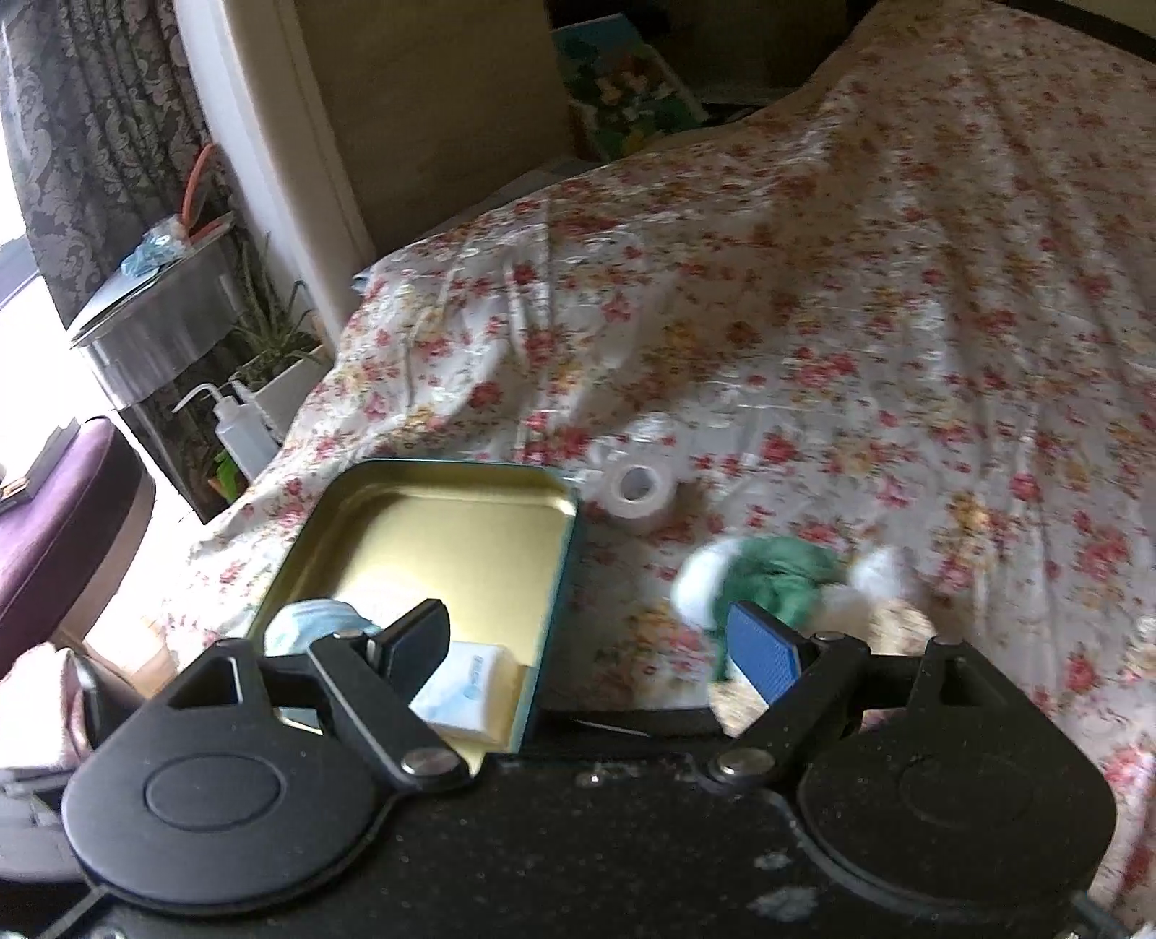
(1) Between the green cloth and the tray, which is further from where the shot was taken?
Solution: tray
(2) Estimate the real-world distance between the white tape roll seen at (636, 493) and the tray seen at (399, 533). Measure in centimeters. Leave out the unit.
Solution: 17.2
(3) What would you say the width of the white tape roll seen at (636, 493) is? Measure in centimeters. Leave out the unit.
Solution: 4.6
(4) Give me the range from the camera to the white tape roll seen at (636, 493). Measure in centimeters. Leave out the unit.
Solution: 34.1
